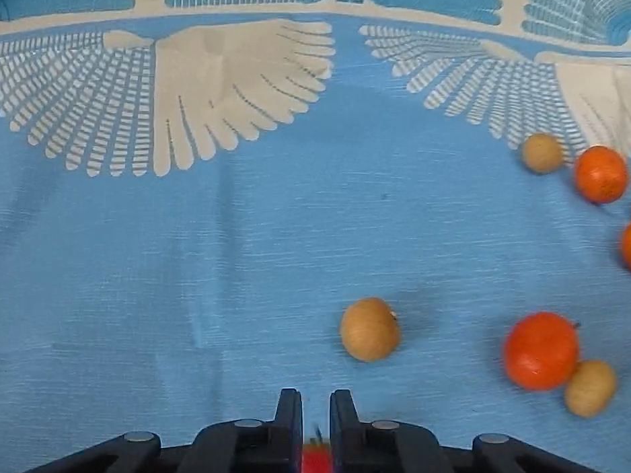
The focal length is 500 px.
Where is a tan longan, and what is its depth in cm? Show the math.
Pixel: (369, 329)
Edge pixels: (359, 300), (379, 360)
Size in the image = √((379 - 359)² + (360 - 300)²) = 63 px
Real size ≈ 2.8 cm
Depth = focal length × real size / size in the image = 500 × 2.8 / 63 = 22.2 cm
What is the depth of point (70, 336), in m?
0.218
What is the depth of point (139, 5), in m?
0.317
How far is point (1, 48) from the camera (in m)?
0.281
